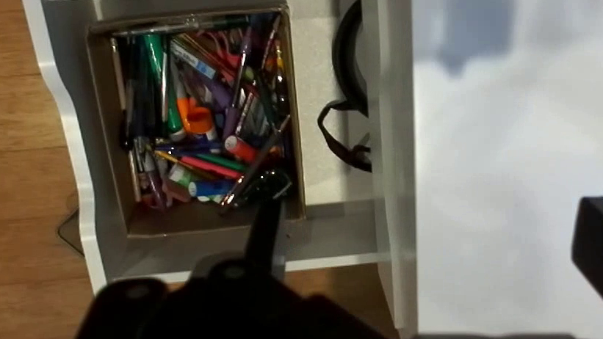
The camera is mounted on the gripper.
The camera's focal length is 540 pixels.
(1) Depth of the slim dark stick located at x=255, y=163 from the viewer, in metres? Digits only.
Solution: 0.612
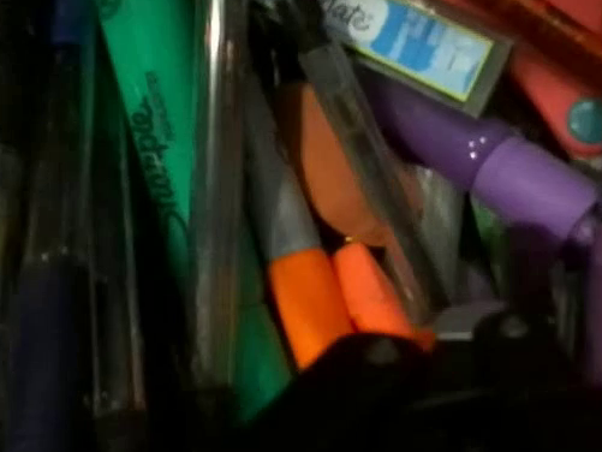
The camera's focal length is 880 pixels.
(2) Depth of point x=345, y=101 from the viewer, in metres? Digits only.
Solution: 0.165
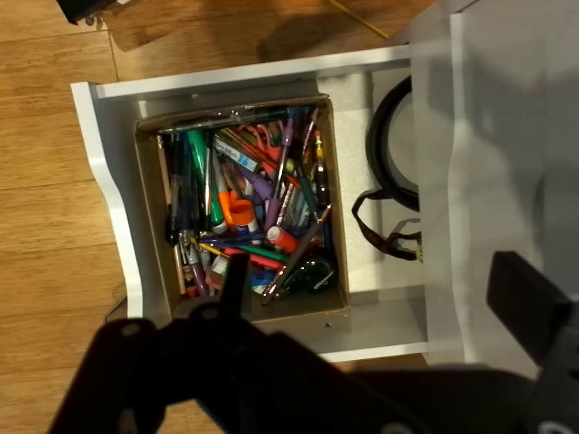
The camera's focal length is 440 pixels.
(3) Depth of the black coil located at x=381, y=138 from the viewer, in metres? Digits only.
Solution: 0.534
